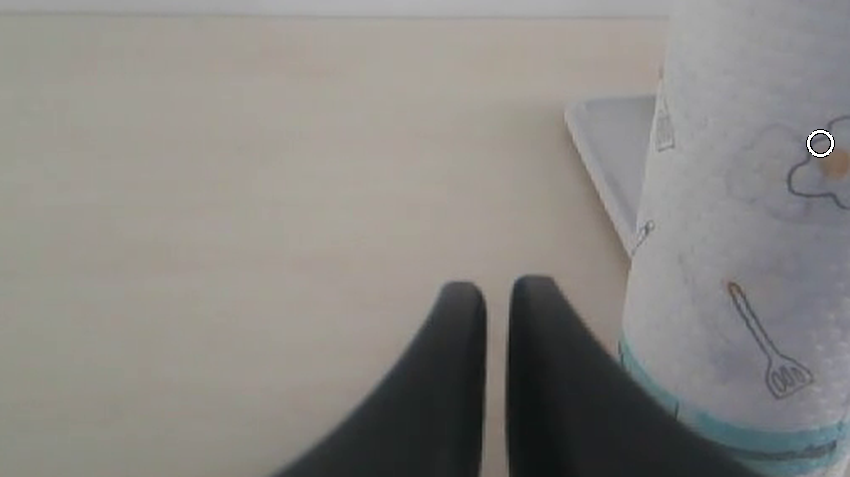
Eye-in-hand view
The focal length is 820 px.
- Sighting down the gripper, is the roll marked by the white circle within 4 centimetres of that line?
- nope
